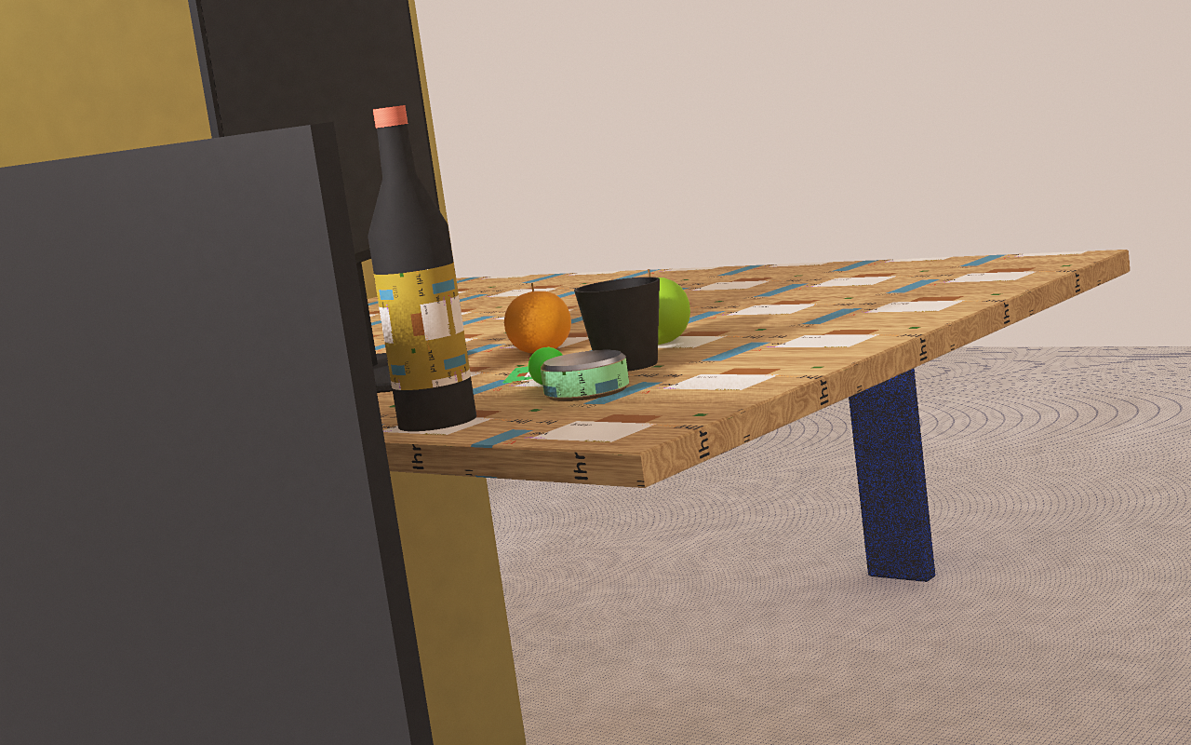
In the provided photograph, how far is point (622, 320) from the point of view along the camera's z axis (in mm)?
1687

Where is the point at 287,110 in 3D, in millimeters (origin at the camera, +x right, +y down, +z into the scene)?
(-325, -277, 1728)

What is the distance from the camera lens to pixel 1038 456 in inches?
182.22

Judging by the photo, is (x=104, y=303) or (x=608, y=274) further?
(x=608, y=274)

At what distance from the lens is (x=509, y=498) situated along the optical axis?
4983 mm

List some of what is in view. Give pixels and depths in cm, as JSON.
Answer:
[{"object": "bottle", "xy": [417, 291], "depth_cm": 151.3}]

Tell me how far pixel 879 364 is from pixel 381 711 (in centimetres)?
69.2

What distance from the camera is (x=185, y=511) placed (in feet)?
4.01

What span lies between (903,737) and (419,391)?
5.398 ft

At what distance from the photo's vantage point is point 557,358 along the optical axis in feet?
5.33

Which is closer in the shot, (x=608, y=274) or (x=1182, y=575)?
(x=608, y=274)

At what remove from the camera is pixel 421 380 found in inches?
60.12

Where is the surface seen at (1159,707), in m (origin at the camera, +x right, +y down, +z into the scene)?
(0.986, 0.584, 2.856)

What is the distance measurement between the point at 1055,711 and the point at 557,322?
149.2 cm

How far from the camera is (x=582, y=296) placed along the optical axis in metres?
1.70

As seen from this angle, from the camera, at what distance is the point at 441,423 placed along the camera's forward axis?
153.5 cm

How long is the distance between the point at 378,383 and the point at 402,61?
483 mm

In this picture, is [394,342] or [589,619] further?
[589,619]
